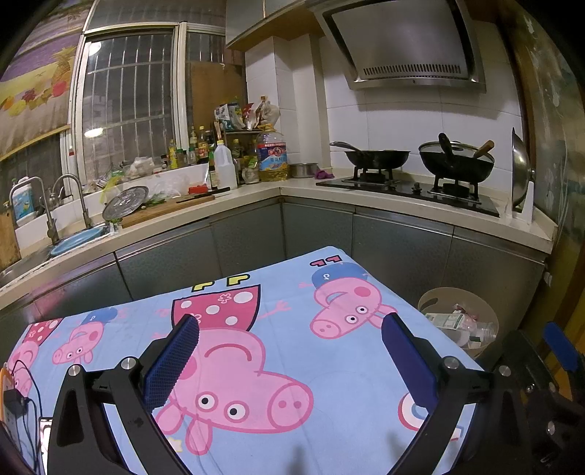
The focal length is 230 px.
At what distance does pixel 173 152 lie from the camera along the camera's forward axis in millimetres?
1114

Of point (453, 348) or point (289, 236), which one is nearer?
point (453, 348)

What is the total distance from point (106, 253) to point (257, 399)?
0.638 m

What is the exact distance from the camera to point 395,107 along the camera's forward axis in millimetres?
927

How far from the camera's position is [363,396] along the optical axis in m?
0.242

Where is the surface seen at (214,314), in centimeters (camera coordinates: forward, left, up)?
(41.3, 14.7, -12.5)

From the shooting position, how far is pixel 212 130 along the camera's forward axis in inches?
47.61

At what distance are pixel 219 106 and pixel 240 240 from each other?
84.5 cm

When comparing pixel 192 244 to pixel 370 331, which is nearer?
pixel 370 331

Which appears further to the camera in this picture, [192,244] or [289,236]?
[289,236]

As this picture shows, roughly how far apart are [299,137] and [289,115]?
0.165 m

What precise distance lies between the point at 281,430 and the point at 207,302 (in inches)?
12.21

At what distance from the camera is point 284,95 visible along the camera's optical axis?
117.0 cm

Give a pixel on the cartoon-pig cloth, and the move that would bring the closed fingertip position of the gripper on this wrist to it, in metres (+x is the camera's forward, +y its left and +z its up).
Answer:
(293, 365), offset (0.171, -0.006, -0.136)

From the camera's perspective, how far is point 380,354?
0.298 meters

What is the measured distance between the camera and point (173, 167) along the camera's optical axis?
3.721ft

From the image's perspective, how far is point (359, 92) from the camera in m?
1.025

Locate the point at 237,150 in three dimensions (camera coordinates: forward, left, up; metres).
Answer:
(1.227, 0.312, 0.602)
